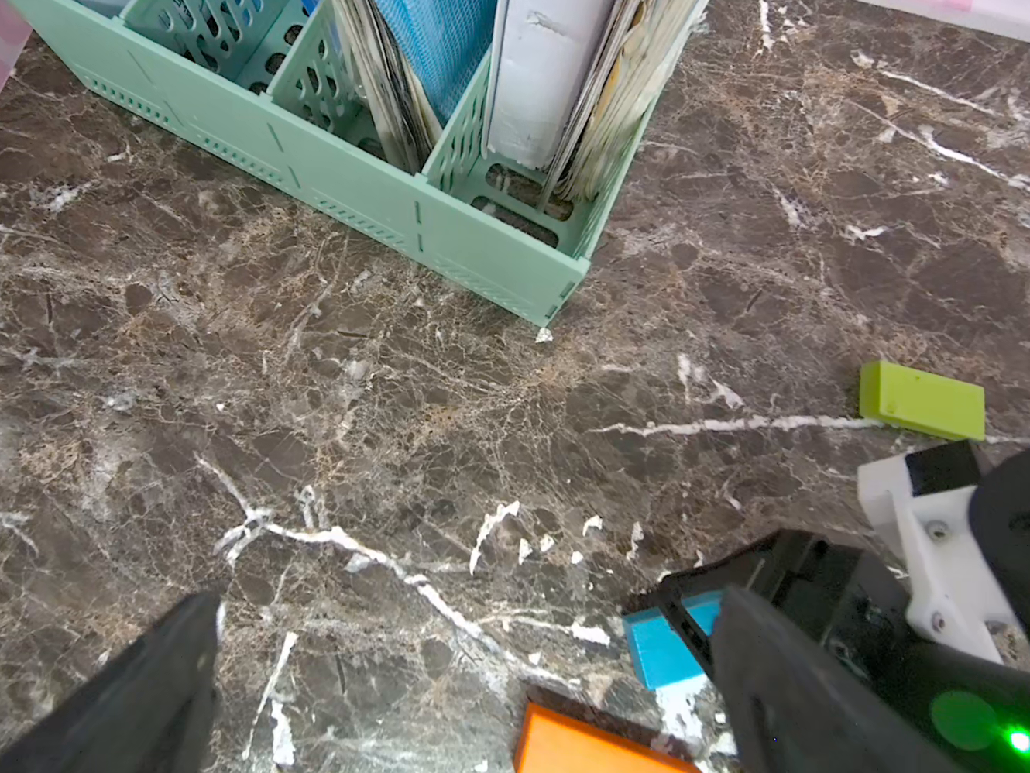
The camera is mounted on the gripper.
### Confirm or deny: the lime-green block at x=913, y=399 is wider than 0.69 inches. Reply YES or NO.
YES.

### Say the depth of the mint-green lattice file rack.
Roughly 10.1 inches.

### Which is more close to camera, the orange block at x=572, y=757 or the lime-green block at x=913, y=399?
The orange block.

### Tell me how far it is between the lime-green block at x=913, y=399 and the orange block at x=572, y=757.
Roughly 10.2 inches.

